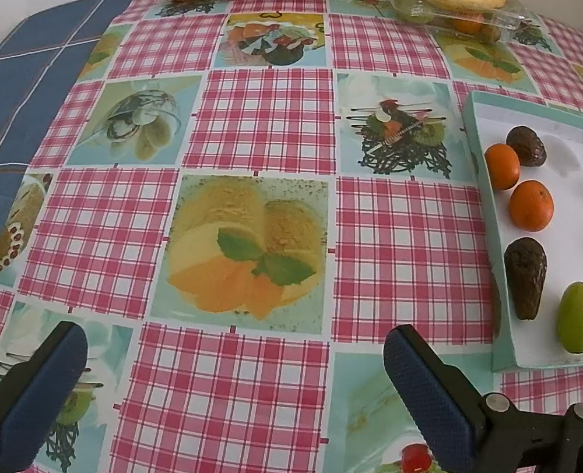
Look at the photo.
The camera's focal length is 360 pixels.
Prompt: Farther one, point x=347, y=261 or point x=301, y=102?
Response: point x=301, y=102

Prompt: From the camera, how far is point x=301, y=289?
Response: 23 cm

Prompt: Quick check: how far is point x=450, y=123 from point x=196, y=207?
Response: 23 cm

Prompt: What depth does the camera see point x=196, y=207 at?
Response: 26 cm

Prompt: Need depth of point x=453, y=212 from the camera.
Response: 25 cm

